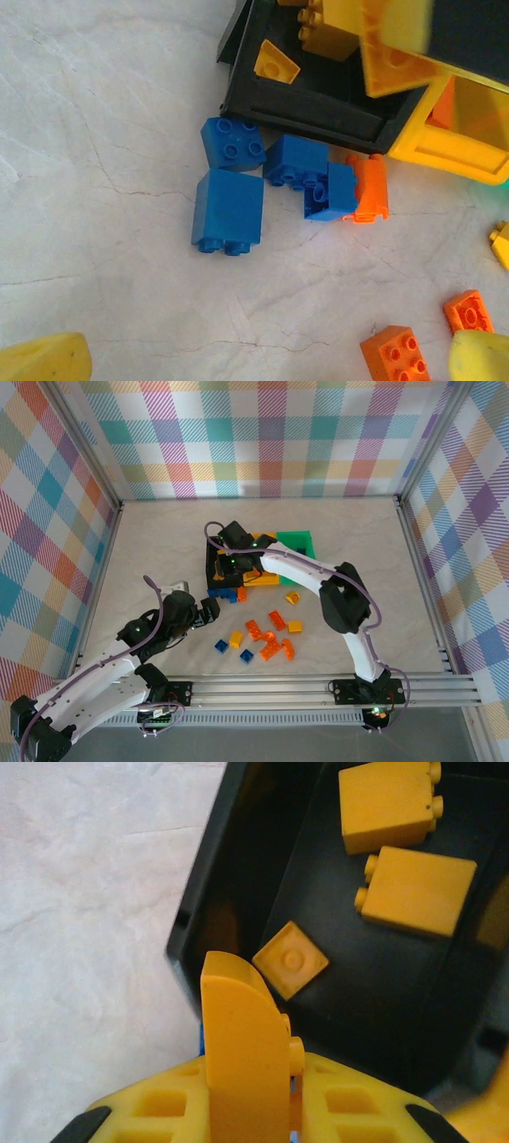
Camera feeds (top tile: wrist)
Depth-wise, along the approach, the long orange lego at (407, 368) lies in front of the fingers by 9.8 centimetres.
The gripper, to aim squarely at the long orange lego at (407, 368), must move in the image down.
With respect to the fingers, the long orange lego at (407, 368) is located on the right.
